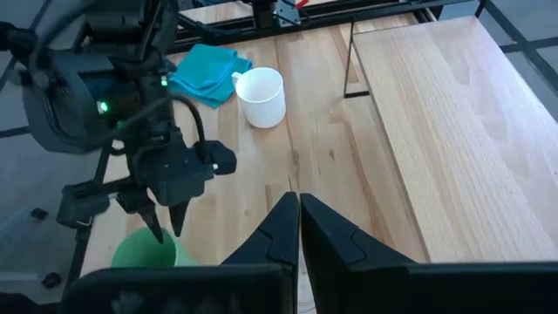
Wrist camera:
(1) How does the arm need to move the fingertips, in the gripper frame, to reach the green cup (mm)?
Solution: left 197 / down 203 / forward 218
